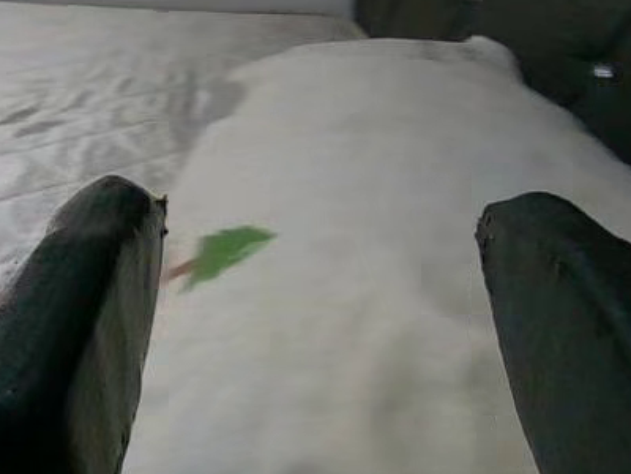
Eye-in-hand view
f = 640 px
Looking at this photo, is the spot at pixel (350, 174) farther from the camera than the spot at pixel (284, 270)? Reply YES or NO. YES
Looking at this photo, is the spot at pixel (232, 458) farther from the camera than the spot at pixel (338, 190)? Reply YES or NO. NO
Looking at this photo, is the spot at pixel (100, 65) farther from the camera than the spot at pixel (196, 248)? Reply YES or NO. YES
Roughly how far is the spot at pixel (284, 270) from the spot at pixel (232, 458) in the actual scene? 8.6 cm
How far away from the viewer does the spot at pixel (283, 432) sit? 21.7 cm
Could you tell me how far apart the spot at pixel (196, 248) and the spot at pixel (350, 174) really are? 9.6 cm
